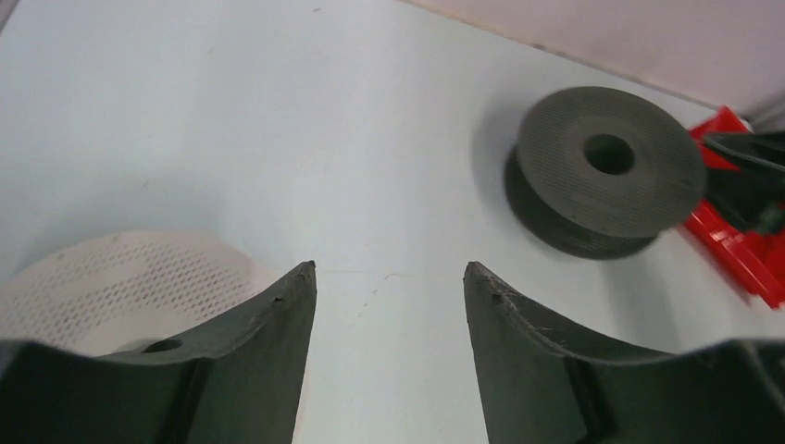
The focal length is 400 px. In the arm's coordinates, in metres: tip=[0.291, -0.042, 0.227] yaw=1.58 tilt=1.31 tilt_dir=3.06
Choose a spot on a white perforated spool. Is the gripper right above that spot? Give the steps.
White perforated spool: pixel (131, 286)
Where the gripper would land: (309, 347)
Error right in the image ≈ -0.125 m
Error up in the image ≈ 0.024 m
Image right, in the arm's axes = (cos(yaw), sin(yaw)) = (cos(1.58), sin(1.58)) = (-0.009, 1.000)
Image up, in the arm's axes = (-sin(yaw), cos(yaw)) = (-1.000, -0.009)
Move = error right · image right + error up · image up = -0.125 · (-0.009, 1.000) + 0.024 · (-1.000, -0.009) = (-0.023, -0.125) m
Target = tip + move = (0.291, -0.042) + (-0.023, -0.125) = (0.268, -0.167) m
Length of the move = √((-0.023)² + (-0.125)²) = 0.127 m
Lined up (within 0.02 m)? 0.127 ≥ 0.02, so no
